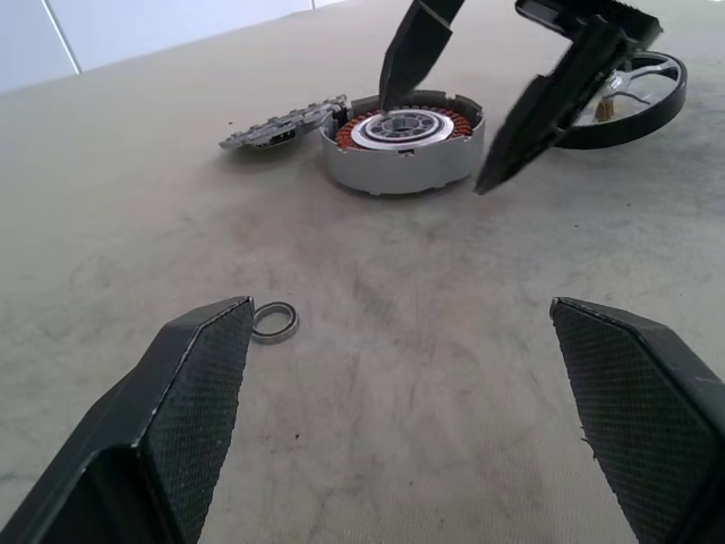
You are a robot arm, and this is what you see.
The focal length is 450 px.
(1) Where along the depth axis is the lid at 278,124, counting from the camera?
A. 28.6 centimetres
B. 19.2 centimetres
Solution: A
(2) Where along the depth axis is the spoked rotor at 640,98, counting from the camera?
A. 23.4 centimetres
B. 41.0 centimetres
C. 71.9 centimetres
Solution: A
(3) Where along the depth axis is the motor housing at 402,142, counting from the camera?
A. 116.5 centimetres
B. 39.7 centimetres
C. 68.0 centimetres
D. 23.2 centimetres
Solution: D
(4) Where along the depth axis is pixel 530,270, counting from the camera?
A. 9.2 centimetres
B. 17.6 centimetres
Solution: B
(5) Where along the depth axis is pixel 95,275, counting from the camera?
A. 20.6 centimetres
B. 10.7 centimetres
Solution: A
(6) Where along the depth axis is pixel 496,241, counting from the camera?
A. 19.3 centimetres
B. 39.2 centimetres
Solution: A
